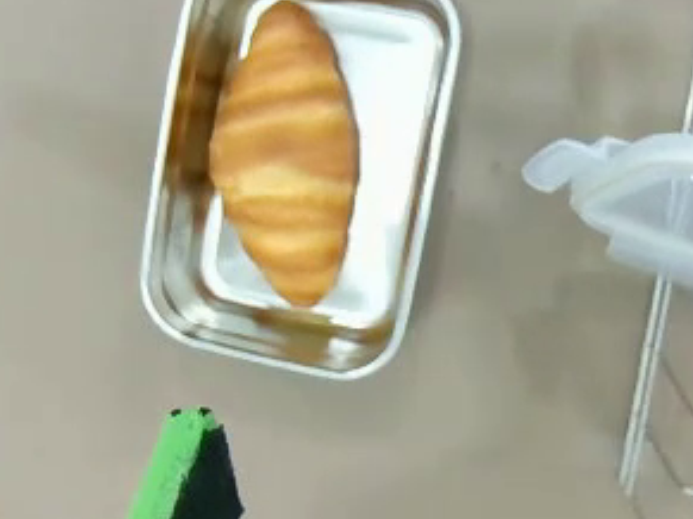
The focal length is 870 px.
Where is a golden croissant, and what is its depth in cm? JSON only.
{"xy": [284, 124], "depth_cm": 38.5}
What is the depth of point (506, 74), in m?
0.42
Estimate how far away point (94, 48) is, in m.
0.43
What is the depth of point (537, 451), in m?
0.44
